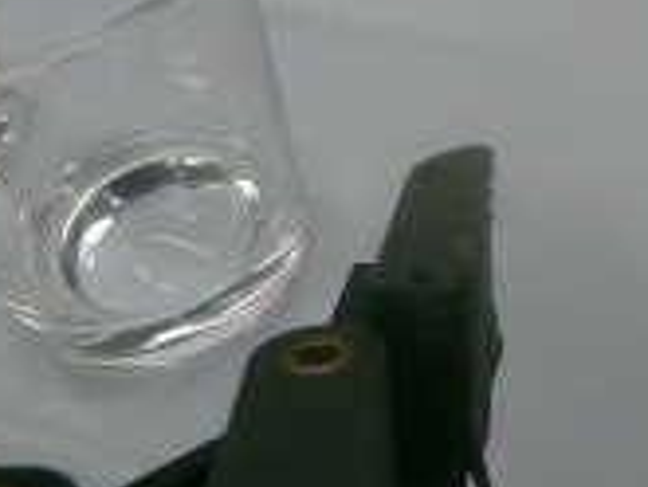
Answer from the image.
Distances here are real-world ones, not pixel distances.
The point at (159, 194) from the point at (575, 229), distance?
Answer: approx. 9.4 centimeters
Please tell me the depth of the point at (575, 229) as seen from the camera.
Answer: approx. 19.3 centimeters
Is distance camera to the point at (80, 265) smaller than 8 centimeters?
Answer: nope
How far do you reckon the point at (229, 178) is from the point at (115, 481)?
Answer: approx. 6.3 centimeters
What depth does the camera see the point at (159, 194) at?
Answer: approx. 15.3 centimeters
Check if the point at (108, 182) is closer to camera than the point at (115, 481).
Answer: yep
